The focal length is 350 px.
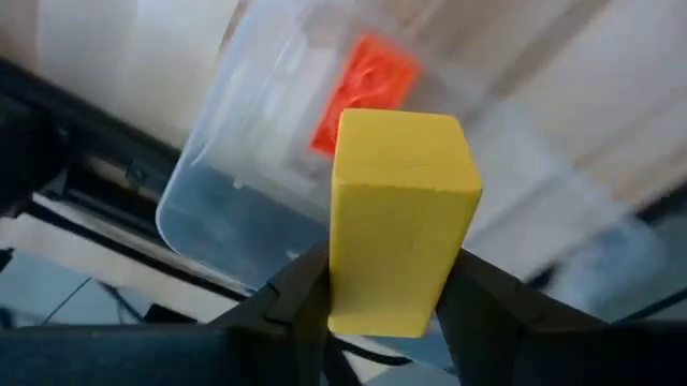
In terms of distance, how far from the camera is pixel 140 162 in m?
0.22

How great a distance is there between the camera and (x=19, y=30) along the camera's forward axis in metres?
0.19

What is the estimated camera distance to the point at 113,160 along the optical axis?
21.9 centimetres

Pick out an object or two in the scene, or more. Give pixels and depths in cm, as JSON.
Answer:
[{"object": "yellow block", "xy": [399, 214], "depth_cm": 7.2}]

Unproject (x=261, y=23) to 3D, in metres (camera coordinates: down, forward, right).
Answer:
(-0.089, 0.177, -0.044)

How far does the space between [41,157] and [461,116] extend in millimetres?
243

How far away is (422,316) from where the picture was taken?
0.10 m

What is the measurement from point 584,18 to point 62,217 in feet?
1.24

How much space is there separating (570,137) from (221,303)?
0.32 m

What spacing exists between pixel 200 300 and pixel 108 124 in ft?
0.64

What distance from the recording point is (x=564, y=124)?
7.72 inches

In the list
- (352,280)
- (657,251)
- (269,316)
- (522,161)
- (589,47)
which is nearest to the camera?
(269,316)

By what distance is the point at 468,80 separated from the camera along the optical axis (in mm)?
186

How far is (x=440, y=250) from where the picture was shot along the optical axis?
0.08m

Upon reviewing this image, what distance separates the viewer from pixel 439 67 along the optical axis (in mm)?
183

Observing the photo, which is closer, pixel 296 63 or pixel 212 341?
pixel 212 341

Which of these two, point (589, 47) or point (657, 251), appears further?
point (657, 251)

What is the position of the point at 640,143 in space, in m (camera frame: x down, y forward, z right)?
(-0.031, 0.199, 0.170)
